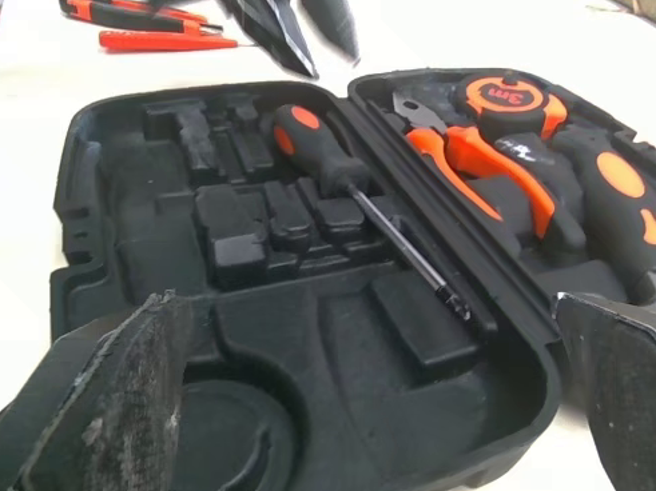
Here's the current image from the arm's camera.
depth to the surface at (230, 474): 14.2 centimetres
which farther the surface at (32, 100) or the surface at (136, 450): the surface at (32, 100)
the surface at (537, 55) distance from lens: 47.8 centimetres
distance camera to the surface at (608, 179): 24.3 centimetres
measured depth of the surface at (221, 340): 17.5 centimetres
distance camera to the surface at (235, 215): 22.6 centimetres
